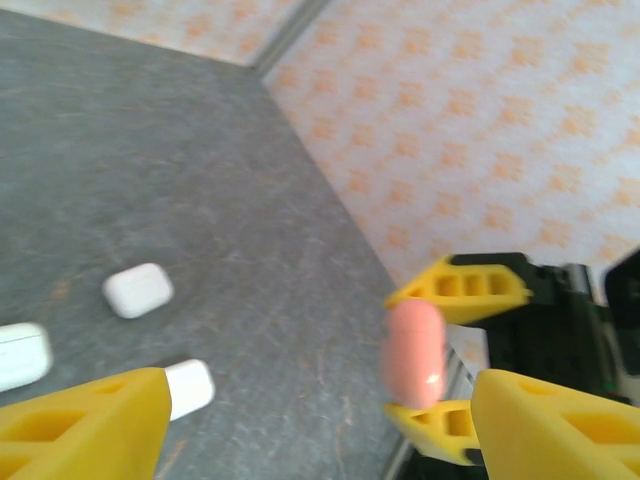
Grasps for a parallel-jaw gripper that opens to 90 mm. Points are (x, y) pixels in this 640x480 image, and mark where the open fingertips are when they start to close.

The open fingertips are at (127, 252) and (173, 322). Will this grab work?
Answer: Yes

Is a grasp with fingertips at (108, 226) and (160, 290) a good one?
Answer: No

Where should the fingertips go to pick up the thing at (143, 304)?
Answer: [[118, 265], [153, 322]]

